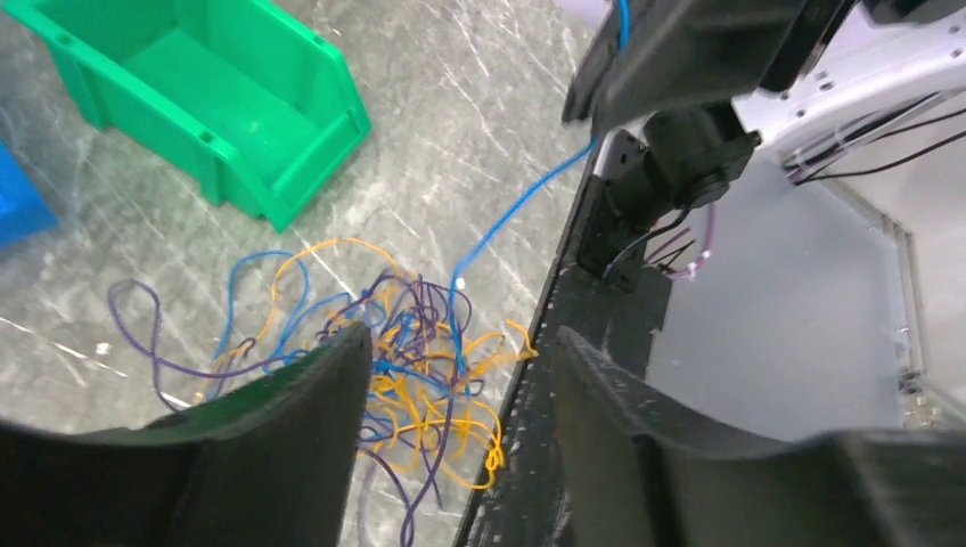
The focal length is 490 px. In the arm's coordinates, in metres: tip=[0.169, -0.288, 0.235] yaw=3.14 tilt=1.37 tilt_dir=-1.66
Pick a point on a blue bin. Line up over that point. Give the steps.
Blue bin: at (25, 213)
Spot straight below the gripper: (341, 437)
Offset right in the image ≈ -0.189 m
Offset up in the image ≈ 0.095 m
Image right, in the arm's axes = (cos(yaw), sin(yaw)) = (cos(3.14), sin(3.14)) = (-1.000, 0.002)
Image up, in the arm's axes = (-sin(yaw), cos(yaw)) = (-0.002, -1.000)
Move = offset right * image right + offset up * image up = -0.189 * (-1.000, 0.002) + 0.095 * (-0.002, -1.000) = (0.189, -0.095) m
New position = tip + move = (0.169, -0.288) + (0.189, -0.095) = (0.358, -0.383) m
Distance to move = sqrt(0.189^2 + (-0.095)^2) = 0.212 m
Lined up before the move (within 0.02 m)? 0.212 >= 0.02, so no
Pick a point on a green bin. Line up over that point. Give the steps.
Green bin: at (206, 74)
Spot straight below the gripper: (341, 437)
Offset right in the image ≈ -0.143 m
Offset up in the image ≈ 0.260 m
Image right, in the arm's axes = (cos(yaw), sin(yaw)) = (cos(3.14), sin(3.14)) = (-1.000, 0.002)
Image up, in the arm's axes = (-sin(yaw), cos(yaw)) = (-0.002, -1.000)
Move = offset right * image right + offset up * image up = -0.143 * (-1.000, 0.002) + 0.260 * (-0.002, -1.000) = (0.142, -0.260) m
New position = tip + move = (0.169, -0.288) + (0.142, -0.260) = (0.311, -0.548) m
Distance to move = sqrt(0.142^2 + (-0.260)^2) = 0.296 m
Lined up before the move (within 0.02 m)? 0.296 >= 0.02, so no
